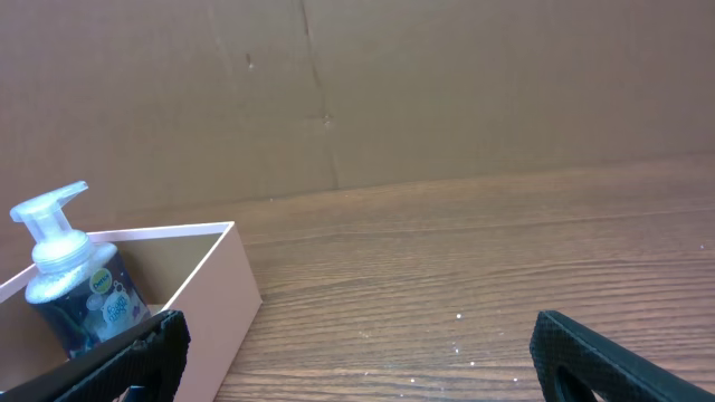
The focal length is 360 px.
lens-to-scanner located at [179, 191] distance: Not in the image
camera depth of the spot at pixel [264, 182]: 25.6 inches
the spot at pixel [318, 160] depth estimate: 24.6 inches
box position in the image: [223, 296]
